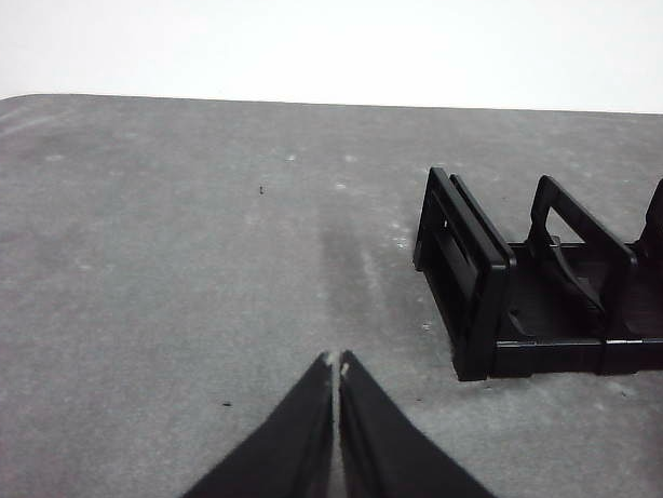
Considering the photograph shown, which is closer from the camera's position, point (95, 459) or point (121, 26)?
point (95, 459)

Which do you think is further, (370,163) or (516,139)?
(516,139)

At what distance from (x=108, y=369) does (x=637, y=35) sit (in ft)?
2.515

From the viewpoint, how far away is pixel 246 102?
27.42 inches

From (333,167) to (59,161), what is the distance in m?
0.276

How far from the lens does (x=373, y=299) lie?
33.3 cm

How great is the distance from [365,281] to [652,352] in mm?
179

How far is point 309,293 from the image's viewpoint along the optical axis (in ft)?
1.102

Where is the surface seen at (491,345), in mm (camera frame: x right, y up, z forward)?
(86, -52, 263)

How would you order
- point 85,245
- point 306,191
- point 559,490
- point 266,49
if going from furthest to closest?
point 266,49 → point 306,191 → point 85,245 → point 559,490

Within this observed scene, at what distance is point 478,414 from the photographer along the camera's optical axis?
0.256 meters

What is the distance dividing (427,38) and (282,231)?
0.412m

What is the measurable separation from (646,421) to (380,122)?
483mm

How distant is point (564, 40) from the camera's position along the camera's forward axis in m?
0.673

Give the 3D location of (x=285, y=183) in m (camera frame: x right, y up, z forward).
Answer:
(-0.045, 0.065, 0.482)

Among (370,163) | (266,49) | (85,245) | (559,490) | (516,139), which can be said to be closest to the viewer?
(559,490)

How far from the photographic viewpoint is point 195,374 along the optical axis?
0.889 ft

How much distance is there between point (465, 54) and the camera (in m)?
0.677

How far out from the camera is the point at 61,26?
2.079 ft

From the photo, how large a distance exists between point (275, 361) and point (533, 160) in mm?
423

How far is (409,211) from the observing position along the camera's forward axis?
447 mm

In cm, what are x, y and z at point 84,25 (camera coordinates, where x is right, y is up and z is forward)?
(-31.6, 28.7, 63.4)

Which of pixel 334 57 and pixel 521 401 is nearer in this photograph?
pixel 521 401
